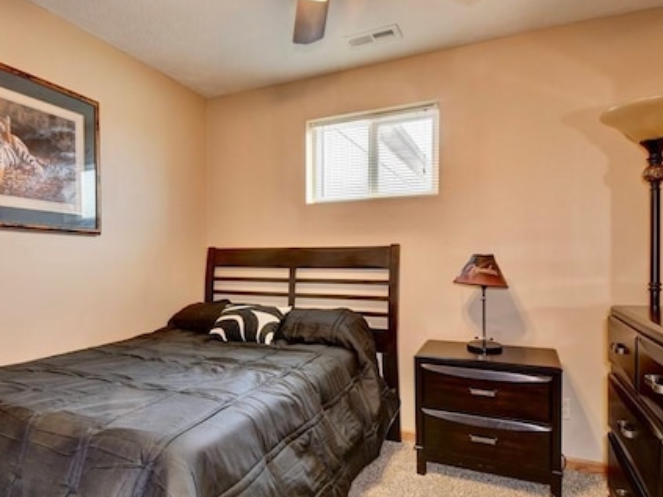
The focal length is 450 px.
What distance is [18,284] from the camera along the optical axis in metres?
2.20

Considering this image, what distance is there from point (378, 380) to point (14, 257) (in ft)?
7.05

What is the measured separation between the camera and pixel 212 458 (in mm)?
1291

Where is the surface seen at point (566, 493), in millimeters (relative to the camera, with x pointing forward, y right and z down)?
(2364, 1187, 1255)

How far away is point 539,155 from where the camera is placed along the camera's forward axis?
2815mm

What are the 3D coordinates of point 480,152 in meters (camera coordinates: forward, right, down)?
(2.95, 0.92, -0.59)

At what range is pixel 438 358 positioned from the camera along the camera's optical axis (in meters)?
2.46

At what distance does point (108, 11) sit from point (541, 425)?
316 centimetres

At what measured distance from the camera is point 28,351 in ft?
7.37

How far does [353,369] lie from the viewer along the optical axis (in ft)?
8.49

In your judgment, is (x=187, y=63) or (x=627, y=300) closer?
(x=627, y=300)

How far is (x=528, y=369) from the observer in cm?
230

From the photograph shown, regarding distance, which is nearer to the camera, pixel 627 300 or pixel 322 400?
pixel 322 400

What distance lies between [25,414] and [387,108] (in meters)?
2.74

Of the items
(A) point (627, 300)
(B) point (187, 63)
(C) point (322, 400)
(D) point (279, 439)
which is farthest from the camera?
(B) point (187, 63)

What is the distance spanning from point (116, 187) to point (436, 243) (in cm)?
215

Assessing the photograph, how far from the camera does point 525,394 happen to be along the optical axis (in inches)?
90.6

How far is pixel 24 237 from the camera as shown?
2241 mm

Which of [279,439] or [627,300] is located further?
[627,300]

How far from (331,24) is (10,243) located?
2.15 m

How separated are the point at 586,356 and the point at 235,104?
304 centimetres

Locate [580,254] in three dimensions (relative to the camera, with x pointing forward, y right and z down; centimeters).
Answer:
(272, 141, 4)

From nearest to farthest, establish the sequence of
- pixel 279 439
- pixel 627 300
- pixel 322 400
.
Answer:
pixel 279 439 → pixel 322 400 → pixel 627 300
